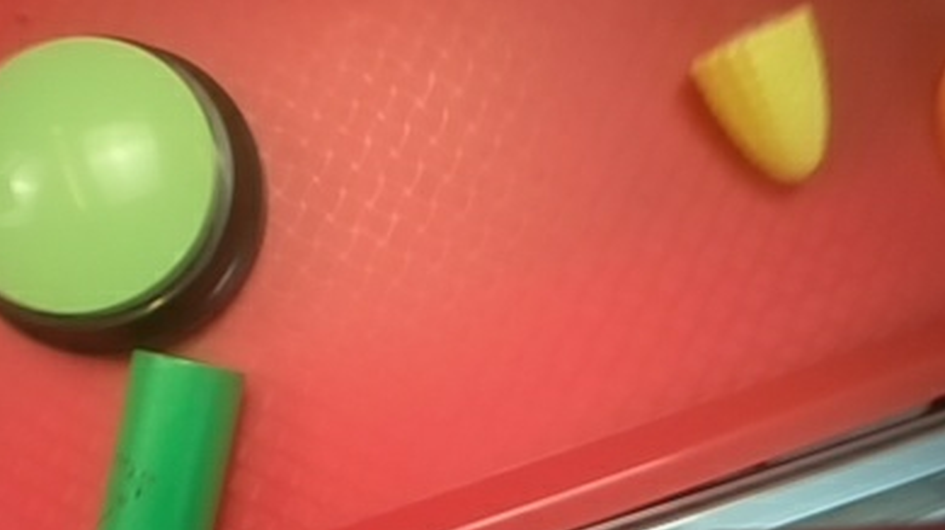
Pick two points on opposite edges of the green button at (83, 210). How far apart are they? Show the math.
Physical span ≈ 7.1 cm
Endpoints: (83, 39), (83, 315)
Span in the image = 315 - 39 = 276 px
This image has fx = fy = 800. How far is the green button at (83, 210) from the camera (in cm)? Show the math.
Depth = focal length * physical span / span in the image = 800 * 7.1 / 276 = 20.6 cm
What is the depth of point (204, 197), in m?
0.199
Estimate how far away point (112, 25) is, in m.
0.237
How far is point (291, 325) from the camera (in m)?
0.228
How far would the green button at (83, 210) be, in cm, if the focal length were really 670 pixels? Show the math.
Depth = focal length * physical span / span in the image = 670 * 7.1 / 276 = 17.2 cm
